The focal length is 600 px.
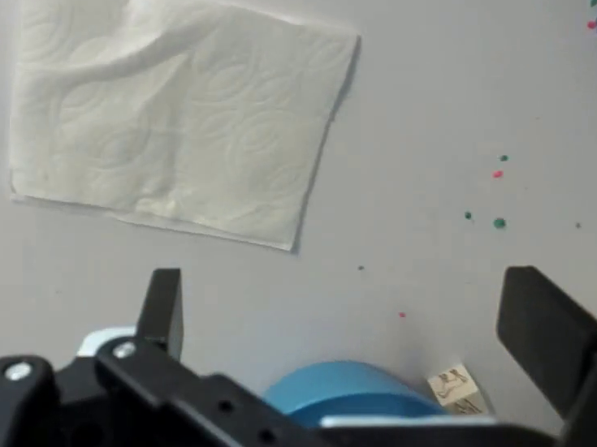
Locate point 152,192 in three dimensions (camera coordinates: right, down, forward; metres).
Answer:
(-0.091, -0.019, 0.362)

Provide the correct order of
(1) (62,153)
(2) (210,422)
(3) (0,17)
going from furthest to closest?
(1) (62,153) → (3) (0,17) → (2) (210,422)

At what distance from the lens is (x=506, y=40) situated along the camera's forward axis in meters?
0.36

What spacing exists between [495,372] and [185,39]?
1.149 ft

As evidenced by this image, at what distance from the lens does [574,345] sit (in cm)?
13.5

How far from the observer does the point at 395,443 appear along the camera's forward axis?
0.10m

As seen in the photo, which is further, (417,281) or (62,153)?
(417,281)

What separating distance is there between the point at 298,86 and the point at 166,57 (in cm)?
7.7

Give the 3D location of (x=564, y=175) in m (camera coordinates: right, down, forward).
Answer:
(0.172, -0.032, 0.411)

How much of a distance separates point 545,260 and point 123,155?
0.30 meters

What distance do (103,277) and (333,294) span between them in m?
0.16

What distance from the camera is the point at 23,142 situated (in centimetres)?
33.2

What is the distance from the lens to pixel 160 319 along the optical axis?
126 mm

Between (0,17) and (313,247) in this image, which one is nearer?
(0,17)

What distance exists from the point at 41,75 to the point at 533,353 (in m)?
0.28

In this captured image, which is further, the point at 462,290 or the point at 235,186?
the point at 462,290

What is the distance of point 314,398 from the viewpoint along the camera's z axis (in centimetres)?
38.9

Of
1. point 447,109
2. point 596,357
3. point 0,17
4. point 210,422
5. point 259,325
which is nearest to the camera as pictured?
point 210,422

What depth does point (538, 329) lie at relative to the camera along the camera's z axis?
5.87 inches

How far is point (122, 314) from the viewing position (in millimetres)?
403

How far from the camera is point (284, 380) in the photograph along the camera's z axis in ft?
1.47

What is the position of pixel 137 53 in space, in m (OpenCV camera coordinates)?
(-0.089, -0.094, 0.320)

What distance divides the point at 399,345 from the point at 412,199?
123 millimetres
